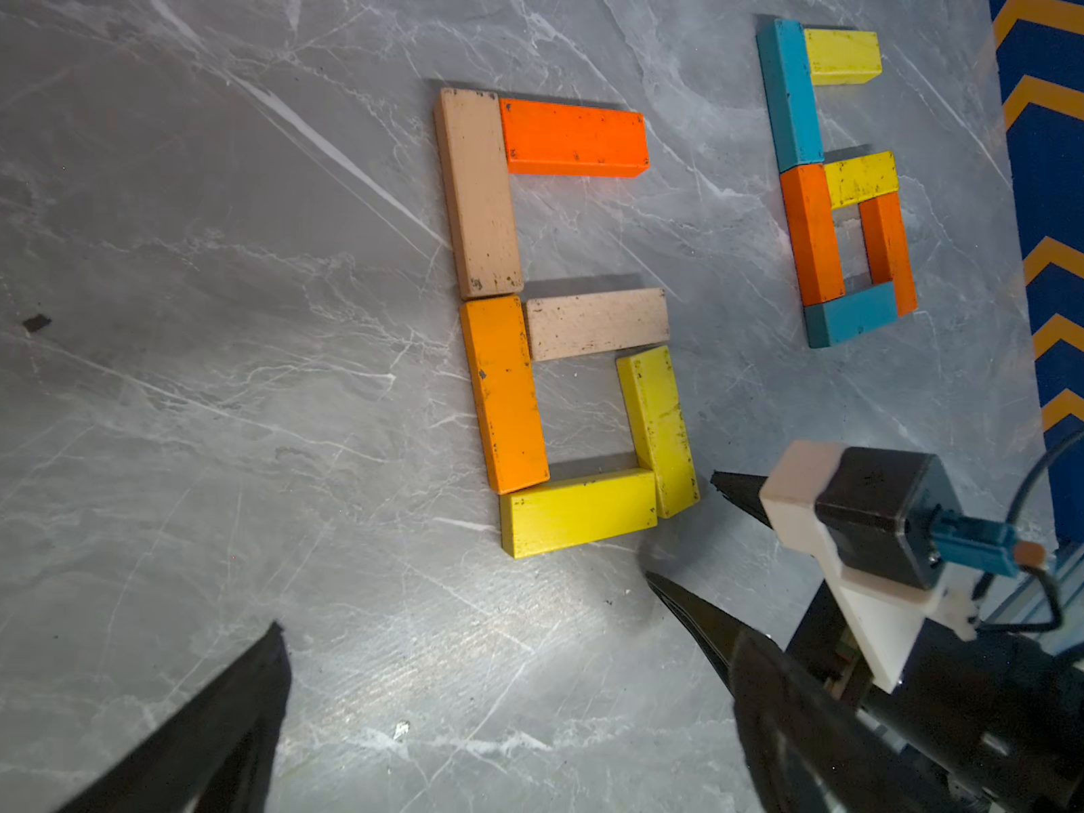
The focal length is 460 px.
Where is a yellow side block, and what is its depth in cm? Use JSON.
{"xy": [585, 509], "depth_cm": 23.6}
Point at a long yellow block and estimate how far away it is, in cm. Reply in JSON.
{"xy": [648, 382], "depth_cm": 25.5}
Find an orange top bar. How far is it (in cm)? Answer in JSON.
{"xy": [562, 139], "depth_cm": 23.4}
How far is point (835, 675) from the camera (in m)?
0.188
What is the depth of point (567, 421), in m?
0.249
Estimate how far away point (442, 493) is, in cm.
22.0
